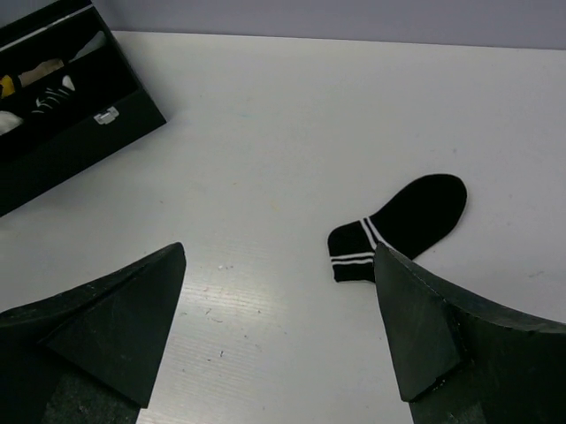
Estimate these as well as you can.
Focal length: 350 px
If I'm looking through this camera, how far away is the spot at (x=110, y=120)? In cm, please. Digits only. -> 49.1
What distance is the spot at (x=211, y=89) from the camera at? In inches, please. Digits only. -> 22.6
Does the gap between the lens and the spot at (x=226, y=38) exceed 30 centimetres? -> Yep.
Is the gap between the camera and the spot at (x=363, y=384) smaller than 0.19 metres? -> Nope.
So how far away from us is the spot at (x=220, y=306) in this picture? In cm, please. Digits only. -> 42.2
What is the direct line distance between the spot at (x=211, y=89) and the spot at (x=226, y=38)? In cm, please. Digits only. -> 12.2
